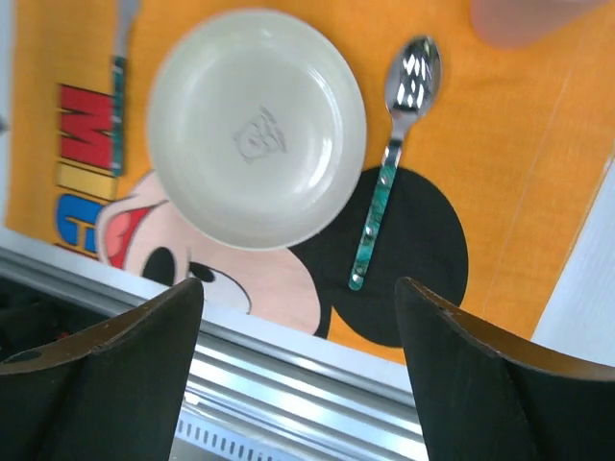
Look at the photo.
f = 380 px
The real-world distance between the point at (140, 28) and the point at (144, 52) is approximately 2.1 cm.
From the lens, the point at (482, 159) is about 30.0 cm away.
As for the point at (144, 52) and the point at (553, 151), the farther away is the point at (144, 52).
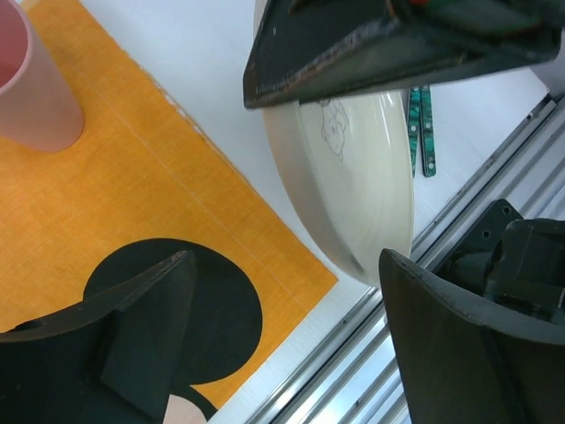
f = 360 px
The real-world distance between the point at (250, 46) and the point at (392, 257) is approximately 33.2 cm.
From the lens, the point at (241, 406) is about 33.8 cm away.
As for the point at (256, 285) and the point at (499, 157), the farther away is the point at (499, 157).
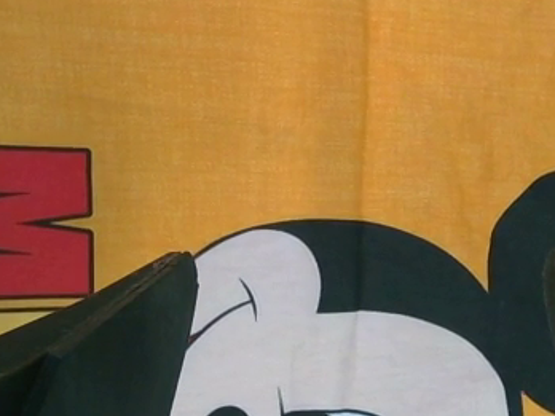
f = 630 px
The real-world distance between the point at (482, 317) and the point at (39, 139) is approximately 26.4 cm.
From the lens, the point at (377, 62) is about 34.3 cm away.
